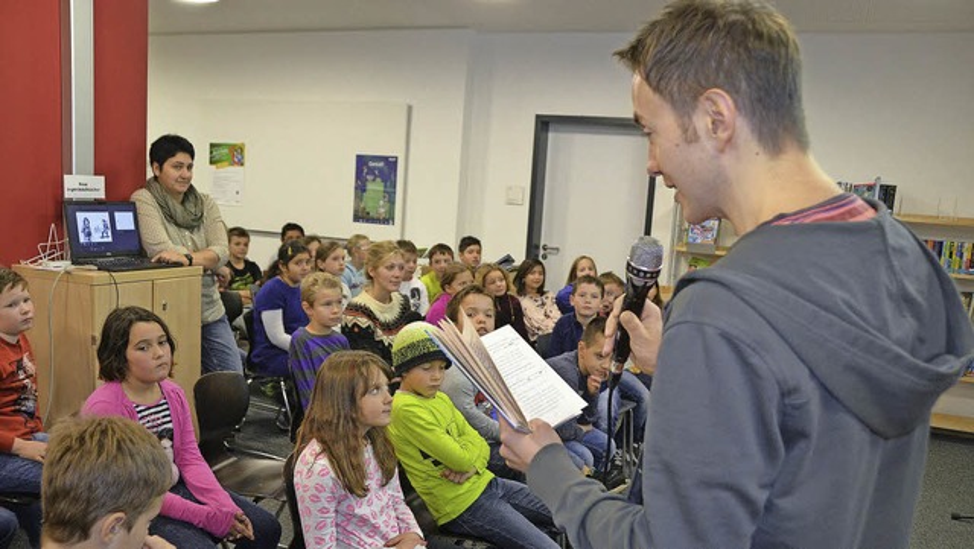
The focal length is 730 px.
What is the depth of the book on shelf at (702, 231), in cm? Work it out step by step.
Edge pixels: (686, 231), (718, 231)
True size ≈ 26.7 cm
Size in pixels = 718 − 686 = 32 px
Depth = focal length × true size / size in pixels = 730 × 26.7 / 32 = 609.1 cm
